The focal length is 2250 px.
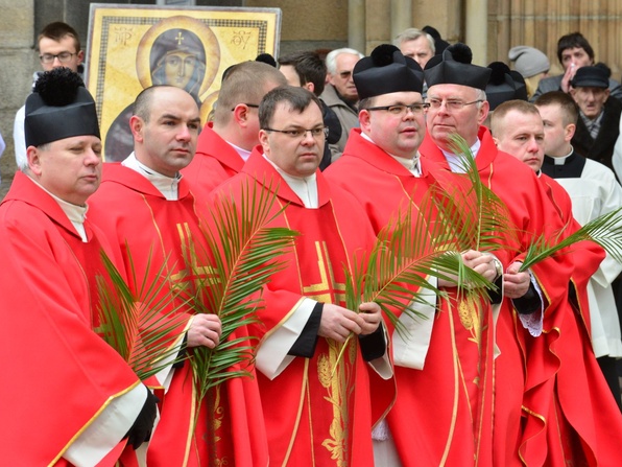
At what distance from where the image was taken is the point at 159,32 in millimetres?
13096

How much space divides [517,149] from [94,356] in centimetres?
422

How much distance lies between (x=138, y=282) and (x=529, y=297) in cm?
260

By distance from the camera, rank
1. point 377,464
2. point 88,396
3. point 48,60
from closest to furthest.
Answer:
point 88,396 < point 377,464 < point 48,60

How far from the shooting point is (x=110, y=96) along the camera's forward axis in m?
12.8

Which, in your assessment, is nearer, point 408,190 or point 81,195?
point 81,195

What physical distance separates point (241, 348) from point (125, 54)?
16.2ft

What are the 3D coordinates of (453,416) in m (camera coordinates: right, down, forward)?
(0.61, 0.78, 9.62)

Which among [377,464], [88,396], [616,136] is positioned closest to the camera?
[88,396]

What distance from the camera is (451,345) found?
32.0ft

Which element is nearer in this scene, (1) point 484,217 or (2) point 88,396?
(2) point 88,396

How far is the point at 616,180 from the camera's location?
44.3 feet

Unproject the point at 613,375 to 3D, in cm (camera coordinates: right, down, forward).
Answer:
(160, 75, 1195)

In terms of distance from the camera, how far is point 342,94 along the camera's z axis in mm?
13502

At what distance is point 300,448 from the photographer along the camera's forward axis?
876 cm

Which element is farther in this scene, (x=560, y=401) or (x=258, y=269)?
(x=560, y=401)

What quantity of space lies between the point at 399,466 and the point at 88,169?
8.24 feet

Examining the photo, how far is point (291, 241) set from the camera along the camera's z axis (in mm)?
8911

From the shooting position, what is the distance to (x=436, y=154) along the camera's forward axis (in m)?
10.5

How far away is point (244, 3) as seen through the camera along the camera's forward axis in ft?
54.5

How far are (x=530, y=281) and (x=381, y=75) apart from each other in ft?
4.04

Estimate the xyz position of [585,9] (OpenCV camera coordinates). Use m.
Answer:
(2.09, -1.69, 17.09)

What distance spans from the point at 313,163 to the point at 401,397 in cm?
123
